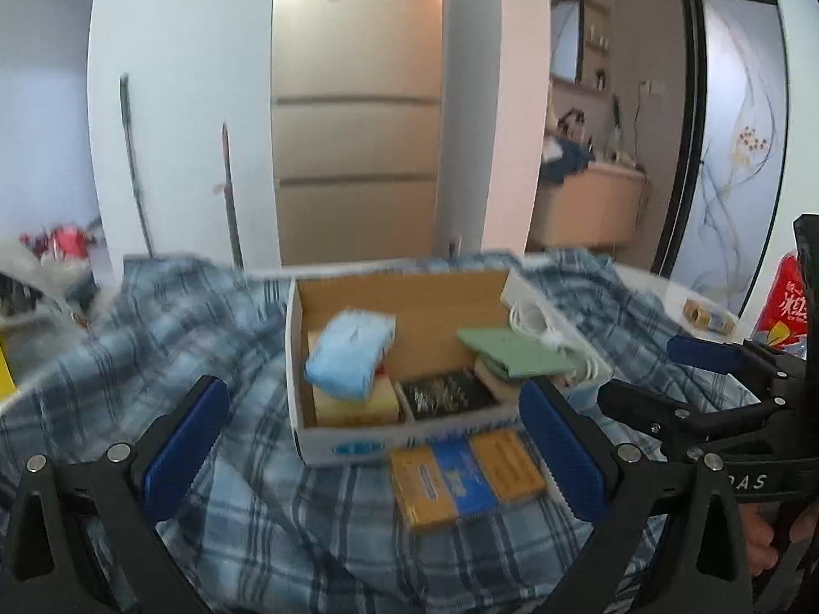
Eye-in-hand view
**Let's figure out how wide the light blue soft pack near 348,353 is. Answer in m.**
0.044 m

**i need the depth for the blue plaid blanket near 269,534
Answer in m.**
0.144 m

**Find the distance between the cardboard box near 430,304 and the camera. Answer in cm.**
37.2 cm

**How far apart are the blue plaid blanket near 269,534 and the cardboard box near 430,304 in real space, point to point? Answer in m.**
0.279 m

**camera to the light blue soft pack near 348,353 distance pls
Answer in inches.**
8.7 in

